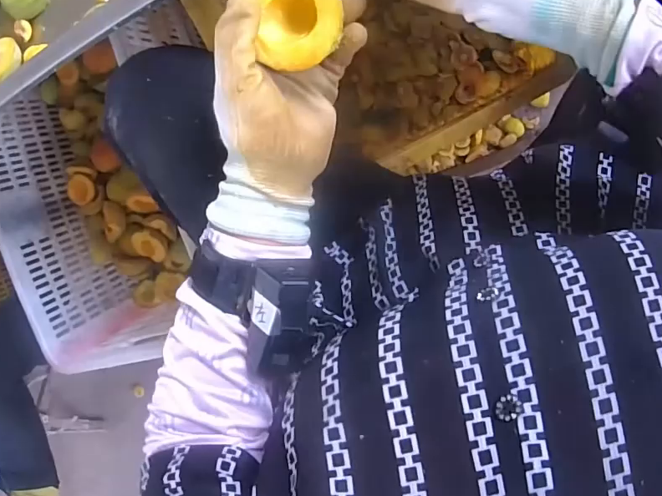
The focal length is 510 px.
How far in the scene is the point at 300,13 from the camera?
0.941ft

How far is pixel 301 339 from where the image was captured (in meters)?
0.281

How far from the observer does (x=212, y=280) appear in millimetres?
300

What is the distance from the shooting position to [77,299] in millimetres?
800

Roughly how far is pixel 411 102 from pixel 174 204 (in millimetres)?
397

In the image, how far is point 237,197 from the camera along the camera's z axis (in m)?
0.301

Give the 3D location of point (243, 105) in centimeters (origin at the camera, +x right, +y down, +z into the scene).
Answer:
(-4.8, -7.9, 27.5)

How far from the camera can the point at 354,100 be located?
2.324 feet

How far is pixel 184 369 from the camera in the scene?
1.000ft

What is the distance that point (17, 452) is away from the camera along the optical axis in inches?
27.27

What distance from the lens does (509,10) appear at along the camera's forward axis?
22.7 centimetres

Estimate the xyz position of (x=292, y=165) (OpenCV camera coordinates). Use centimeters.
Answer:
(-2.2, -4.9, 29.8)

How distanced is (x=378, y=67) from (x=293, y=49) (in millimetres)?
447

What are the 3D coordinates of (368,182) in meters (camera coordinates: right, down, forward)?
(0.033, -0.055, 0.433)
